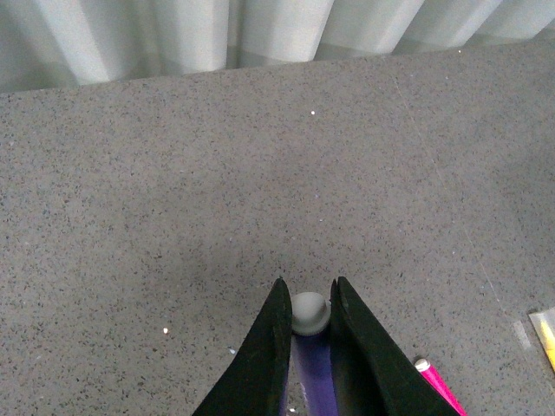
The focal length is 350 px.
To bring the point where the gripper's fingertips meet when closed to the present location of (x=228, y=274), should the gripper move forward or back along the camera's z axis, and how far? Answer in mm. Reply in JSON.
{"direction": "forward", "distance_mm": 212}

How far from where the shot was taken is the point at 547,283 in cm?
36.5

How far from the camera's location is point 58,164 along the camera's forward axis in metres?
0.329

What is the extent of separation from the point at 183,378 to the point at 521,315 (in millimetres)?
330

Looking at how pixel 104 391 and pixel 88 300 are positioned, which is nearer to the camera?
pixel 104 391

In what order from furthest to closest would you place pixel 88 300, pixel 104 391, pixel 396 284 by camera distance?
pixel 396 284
pixel 88 300
pixel 104 391

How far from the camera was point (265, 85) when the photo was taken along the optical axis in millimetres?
417

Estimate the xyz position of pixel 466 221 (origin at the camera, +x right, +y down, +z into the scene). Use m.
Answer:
(0.209, 0.009, 0.380)

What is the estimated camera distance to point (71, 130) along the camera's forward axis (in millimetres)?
347

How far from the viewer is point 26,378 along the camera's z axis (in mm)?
255

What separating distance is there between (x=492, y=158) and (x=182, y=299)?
1.308 ft

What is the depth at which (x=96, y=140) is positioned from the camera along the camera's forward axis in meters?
0.347

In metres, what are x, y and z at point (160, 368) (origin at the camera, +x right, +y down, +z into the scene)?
(-0.092, 0.123, 0.273)

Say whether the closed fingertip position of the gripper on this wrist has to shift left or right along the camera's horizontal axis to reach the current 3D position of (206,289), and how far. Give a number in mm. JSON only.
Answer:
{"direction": "left", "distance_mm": 71}

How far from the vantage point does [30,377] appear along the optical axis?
0.256m

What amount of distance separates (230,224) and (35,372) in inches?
7.50

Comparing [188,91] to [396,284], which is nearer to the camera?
[396,284]

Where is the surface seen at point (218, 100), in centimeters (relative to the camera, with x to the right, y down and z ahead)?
(-6.7, -13.0, 39.5)

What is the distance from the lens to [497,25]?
52.6 centimetres

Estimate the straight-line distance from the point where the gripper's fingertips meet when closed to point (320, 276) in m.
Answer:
0.232

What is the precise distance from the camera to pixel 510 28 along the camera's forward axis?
53.3 centimetres

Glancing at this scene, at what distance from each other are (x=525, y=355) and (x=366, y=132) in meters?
0.281

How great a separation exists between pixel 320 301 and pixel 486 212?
37.0 cm

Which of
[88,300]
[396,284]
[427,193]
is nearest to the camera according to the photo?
[88,300]

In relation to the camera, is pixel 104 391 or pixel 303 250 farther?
pixel 303 250

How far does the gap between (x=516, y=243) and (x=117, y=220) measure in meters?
0.417

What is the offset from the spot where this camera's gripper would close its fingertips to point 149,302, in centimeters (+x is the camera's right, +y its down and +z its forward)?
(-11.7, 5.5, 19.0)
